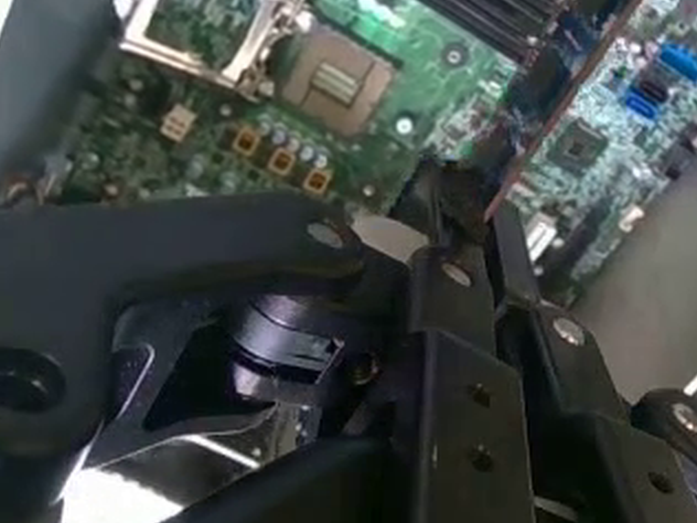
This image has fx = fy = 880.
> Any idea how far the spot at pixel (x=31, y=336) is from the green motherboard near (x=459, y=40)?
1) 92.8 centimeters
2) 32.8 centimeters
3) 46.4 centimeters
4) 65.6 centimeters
2
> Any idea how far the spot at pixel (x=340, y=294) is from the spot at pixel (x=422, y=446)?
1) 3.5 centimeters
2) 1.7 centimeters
1
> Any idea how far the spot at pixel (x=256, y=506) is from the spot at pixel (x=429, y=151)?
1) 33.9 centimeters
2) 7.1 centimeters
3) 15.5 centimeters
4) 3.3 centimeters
1
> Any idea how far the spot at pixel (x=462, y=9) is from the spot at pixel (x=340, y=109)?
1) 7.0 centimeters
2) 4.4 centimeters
1
